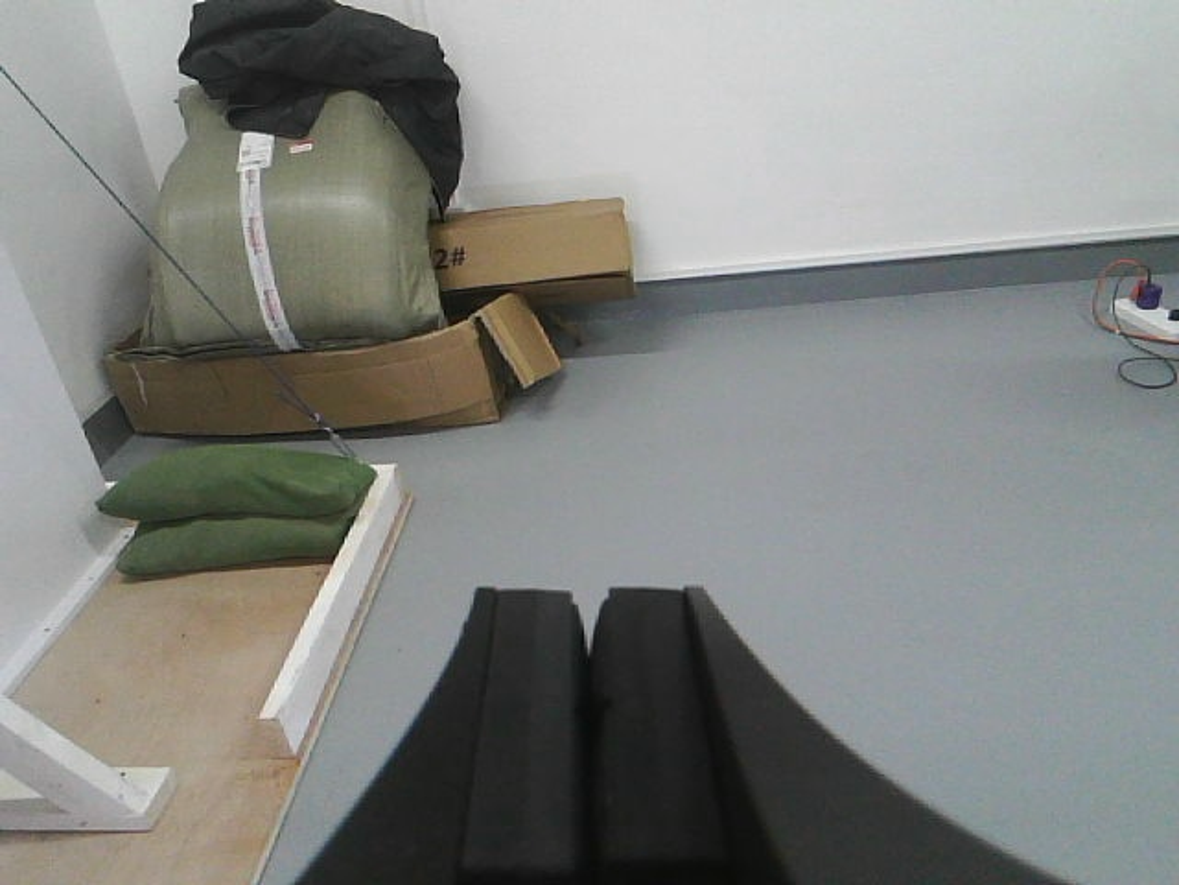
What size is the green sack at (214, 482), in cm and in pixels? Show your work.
Actual size ≈ 45.5 cm
Edges: (114, 485), (372, 478)
Size in the image = √((372 − 114)² + (485 − 478)²) = 258 px
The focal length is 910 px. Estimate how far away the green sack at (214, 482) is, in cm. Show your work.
Depth = focal length × actual size / size in the image = 910 × 45.5 / 258 = 160.5 cm
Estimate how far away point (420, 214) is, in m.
2.06
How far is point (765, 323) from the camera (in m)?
2.42
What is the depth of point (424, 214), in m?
2.08
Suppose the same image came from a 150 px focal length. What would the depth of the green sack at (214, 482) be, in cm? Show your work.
Depth = focal length × actual size / size in the image = 150 × 45.5 / 258 = 26.5 cm
